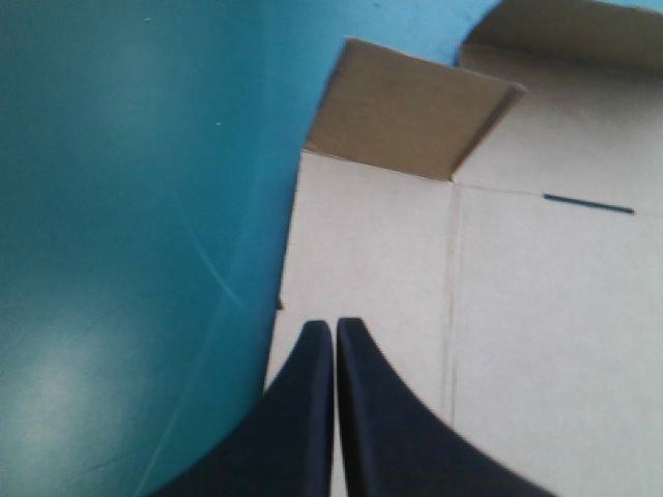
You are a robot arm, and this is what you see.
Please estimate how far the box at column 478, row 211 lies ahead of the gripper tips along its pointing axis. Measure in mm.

205

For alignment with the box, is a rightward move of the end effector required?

Yes.

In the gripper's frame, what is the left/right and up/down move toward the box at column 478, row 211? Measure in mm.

right 96 / down 37

